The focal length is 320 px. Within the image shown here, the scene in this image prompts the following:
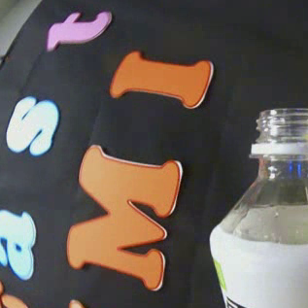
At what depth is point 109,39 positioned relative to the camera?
3.263 ft

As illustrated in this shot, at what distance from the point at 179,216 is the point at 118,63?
54.7 cm

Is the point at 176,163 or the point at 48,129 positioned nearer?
the point at 176,163

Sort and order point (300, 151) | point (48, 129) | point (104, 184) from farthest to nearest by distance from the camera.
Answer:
point (48, 129), point (104, 184), point (300, 151)

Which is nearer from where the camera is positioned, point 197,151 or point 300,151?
point 300,151

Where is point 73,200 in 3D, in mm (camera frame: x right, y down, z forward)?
(-230, 132, 858)

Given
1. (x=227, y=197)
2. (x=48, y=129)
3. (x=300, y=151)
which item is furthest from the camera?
(x=48, y=129)

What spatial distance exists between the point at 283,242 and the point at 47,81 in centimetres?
110.1

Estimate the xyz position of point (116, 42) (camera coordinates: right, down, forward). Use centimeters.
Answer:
(-15.6, -40.4, 97.7)

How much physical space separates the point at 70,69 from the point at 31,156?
330 mm

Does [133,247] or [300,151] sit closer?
[300,151]

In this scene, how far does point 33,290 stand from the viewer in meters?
0.868

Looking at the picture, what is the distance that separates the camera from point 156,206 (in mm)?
755

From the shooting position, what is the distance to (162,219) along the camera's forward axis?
74.8cm

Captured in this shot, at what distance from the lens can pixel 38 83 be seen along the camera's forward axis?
106.1 centimetres

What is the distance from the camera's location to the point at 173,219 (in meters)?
0.740

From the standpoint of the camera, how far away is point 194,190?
2.427ft

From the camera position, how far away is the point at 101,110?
90.2 centimetres

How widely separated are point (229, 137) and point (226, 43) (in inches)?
12.74

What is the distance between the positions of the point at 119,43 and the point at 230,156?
57.1cm

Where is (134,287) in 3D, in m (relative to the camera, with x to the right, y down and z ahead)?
(-0.073, 0.366, 0.740)

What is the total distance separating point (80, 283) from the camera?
800mm

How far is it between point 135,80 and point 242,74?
11.71 inches
